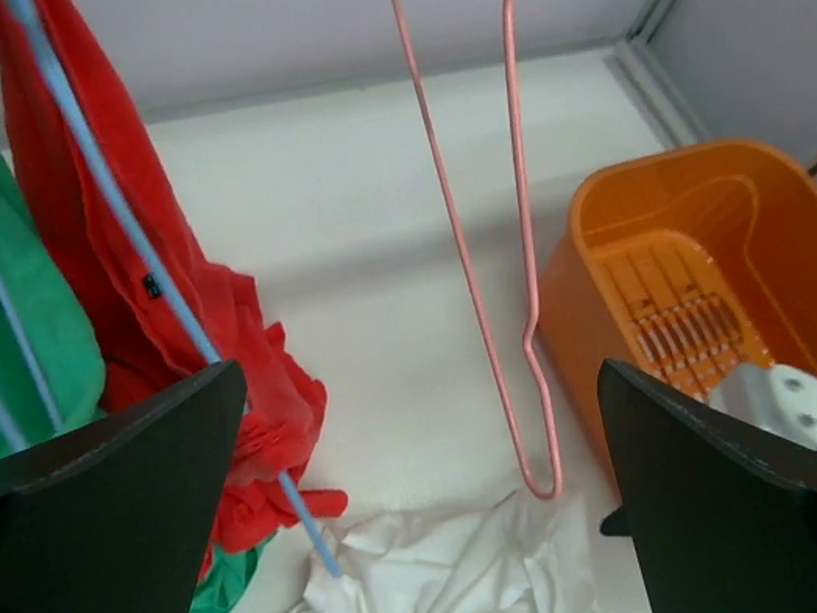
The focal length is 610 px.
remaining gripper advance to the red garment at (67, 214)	21.4cm.
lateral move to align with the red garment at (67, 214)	23.3cm left.
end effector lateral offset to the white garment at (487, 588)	5.4cm right.
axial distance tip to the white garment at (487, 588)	6.0cm.
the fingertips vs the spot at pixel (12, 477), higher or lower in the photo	Higher.
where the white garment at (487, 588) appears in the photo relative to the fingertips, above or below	Below.
